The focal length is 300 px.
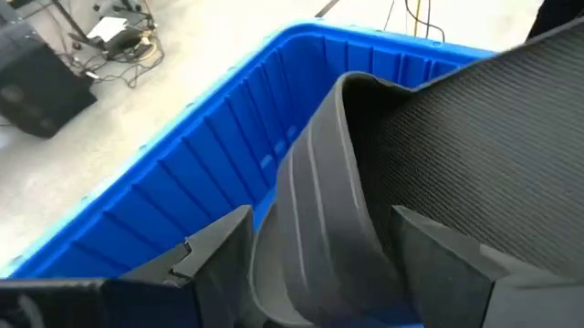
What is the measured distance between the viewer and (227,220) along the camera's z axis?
90 mm

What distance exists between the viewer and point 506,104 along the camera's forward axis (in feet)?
0.447

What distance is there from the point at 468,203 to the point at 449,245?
2.96 inches

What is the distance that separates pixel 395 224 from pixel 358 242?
0.014m

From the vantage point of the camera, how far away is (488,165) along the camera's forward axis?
135mm

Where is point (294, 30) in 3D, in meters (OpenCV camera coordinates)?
(0.000, -0.163, 0.352)

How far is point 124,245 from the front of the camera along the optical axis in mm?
273

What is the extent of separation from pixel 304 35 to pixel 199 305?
35.0 cm

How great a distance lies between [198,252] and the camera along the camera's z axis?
2.68 inches

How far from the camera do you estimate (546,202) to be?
0.395 ft

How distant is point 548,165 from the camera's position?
12.3cm

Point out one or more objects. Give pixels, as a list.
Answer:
- black slide [310,219]

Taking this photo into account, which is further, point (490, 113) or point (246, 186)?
point (246, 186)

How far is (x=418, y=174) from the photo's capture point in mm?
153

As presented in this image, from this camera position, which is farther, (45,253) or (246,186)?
(246,186)

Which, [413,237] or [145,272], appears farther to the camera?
[413,237]

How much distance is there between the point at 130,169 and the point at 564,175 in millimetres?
292

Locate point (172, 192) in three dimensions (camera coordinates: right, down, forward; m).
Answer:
(-0.123, 0.026, 0.298)
